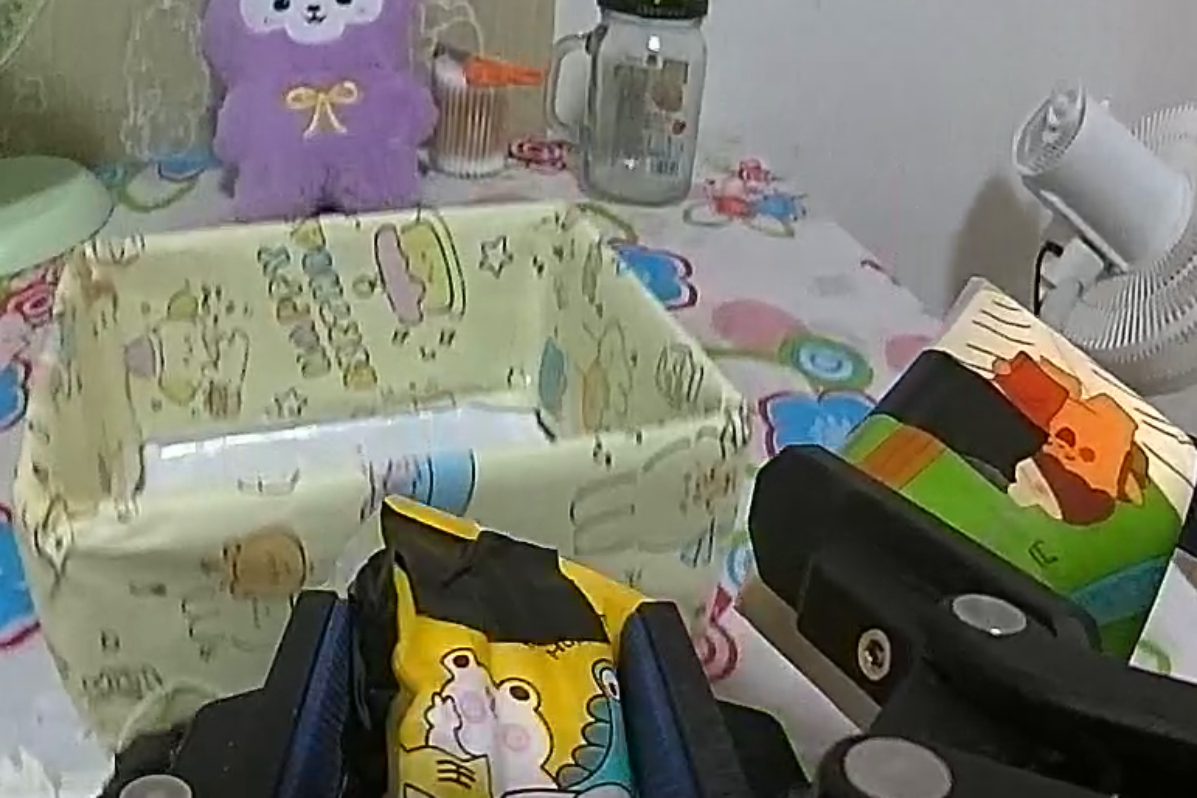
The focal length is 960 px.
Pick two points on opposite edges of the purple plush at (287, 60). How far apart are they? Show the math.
Actual span ~ 13.3 cm
Endpoints: (209, 69), (415, 47)
Span in the image = sqrt((415 - 209)**2 + (69 - 47)**2) = 207 px
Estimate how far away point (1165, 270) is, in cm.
65.9
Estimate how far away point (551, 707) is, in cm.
9.9
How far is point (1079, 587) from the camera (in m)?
0.11
